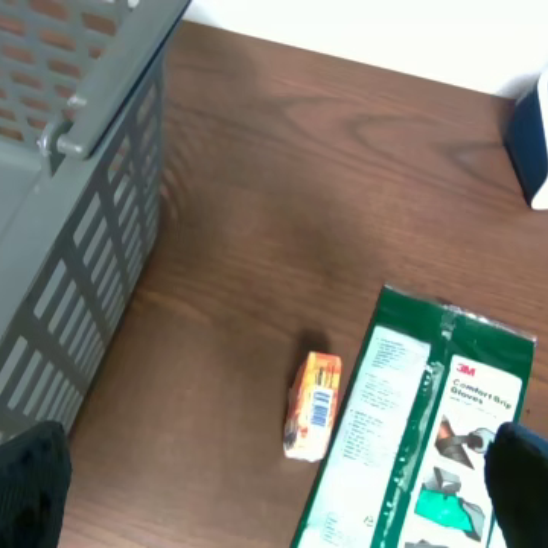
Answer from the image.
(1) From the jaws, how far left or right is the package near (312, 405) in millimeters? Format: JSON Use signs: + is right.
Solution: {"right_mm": 30}
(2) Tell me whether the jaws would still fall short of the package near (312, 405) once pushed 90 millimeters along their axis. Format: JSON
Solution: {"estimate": true}
